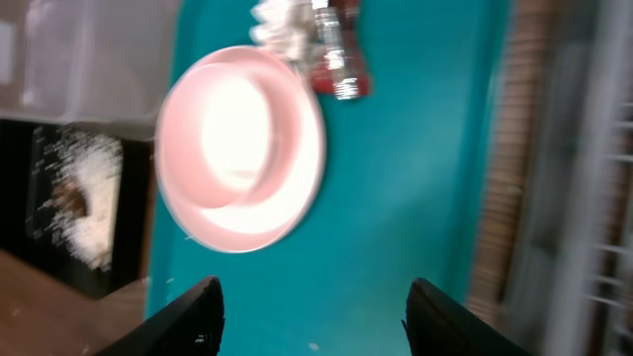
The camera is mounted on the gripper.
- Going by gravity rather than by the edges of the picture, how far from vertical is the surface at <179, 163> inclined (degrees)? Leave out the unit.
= 25
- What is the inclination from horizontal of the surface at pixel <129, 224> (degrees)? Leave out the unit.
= 85
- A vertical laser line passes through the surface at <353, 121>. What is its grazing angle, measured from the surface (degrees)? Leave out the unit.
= 90
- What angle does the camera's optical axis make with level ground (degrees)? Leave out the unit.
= 65
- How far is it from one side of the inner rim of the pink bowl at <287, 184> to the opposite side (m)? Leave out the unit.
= 0.112
